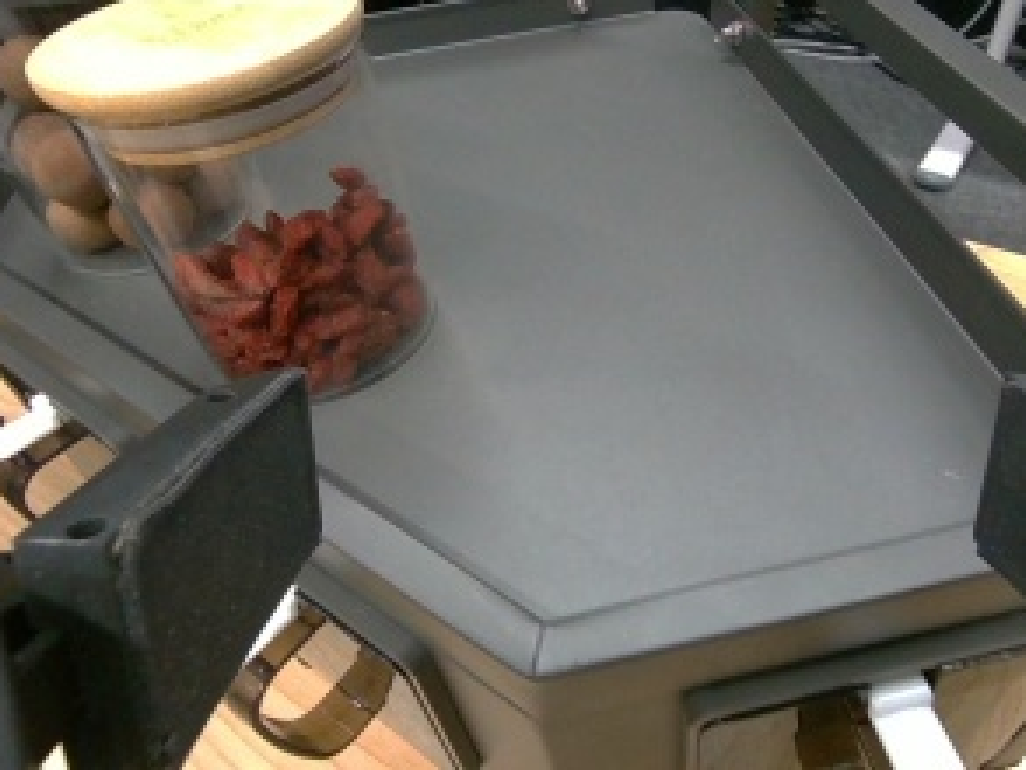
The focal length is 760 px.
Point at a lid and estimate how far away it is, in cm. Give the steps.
Location: (222, 43)
Edges: (48, 101), (360, 23)
Apparent span = sqrt((360 - 48)^2 + (101 - 23)^2) = 322 px
Actual span ≈ 5.9 cm
Depth = focal length * actual span / apparent span = 760 * 5.9 / 322 = 13.9 cm
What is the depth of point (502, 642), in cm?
12.7
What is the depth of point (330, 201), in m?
0.17
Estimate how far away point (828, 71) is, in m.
1.78
